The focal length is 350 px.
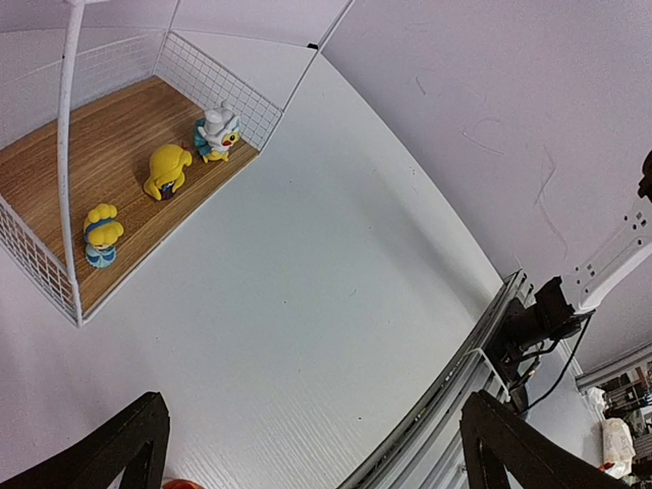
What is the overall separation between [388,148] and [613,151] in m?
0.453

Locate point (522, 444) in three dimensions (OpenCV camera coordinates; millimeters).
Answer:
(48, 48, 61)

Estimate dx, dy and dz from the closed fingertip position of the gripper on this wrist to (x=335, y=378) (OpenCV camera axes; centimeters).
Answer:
(1.9, 8.3, 22.7)

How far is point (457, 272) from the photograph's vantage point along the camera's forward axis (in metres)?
0.547

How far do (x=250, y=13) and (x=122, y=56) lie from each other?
13.19 inches

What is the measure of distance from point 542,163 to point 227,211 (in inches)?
23.01

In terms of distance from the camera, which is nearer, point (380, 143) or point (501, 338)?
point (501, 338)

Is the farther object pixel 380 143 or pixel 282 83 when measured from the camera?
pixel 380 143

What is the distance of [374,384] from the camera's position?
33.9 cm

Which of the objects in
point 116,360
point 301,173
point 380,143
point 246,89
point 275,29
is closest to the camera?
point 116,360

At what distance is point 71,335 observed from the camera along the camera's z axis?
0.699ft

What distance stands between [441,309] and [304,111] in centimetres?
39.2

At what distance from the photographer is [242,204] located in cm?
38.1

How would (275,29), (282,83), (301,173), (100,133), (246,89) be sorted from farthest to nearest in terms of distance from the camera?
(275,29), (282,83), (246,89), (301,173), (100,133)

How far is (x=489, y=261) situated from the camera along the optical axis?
2.107 feet

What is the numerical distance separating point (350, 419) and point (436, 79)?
2.204 ft

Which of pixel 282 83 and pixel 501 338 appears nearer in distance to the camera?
pixel 501 338

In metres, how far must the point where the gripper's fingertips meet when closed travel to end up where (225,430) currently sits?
0.190

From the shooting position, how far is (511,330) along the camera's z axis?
1.582 ft

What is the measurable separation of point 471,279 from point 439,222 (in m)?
0.119

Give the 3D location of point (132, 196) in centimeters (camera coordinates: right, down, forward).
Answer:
(-17.4, -4.1, 29.7)

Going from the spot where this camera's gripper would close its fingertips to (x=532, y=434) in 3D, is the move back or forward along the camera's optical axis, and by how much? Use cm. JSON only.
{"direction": "back", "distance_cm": 2.9}

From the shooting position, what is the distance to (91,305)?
226 mm

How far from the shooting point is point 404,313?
0.424 m

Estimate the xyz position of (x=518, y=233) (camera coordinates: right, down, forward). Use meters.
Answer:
(0.416, -0.011, 0.635)

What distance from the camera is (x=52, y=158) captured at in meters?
0.265

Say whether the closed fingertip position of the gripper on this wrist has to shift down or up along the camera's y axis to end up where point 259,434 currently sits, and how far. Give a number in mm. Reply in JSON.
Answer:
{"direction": "down", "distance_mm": 107}
